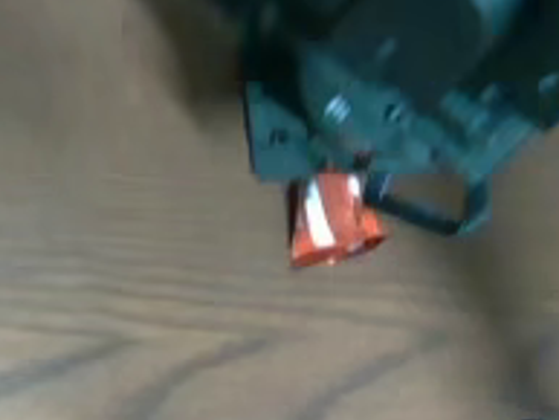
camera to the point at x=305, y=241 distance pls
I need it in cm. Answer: approx. 51.4 cm
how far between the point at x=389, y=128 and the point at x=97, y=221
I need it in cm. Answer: approx. 21.1 cm
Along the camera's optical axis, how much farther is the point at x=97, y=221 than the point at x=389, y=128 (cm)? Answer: approx. 17.0 cm
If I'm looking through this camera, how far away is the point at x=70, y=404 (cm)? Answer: approx. 44.4 cm
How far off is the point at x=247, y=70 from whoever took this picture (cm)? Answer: approx. 41.0 cm
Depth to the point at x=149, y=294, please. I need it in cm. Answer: approx. 47.6 cm
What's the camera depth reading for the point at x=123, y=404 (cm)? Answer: approx. 45.9 cm
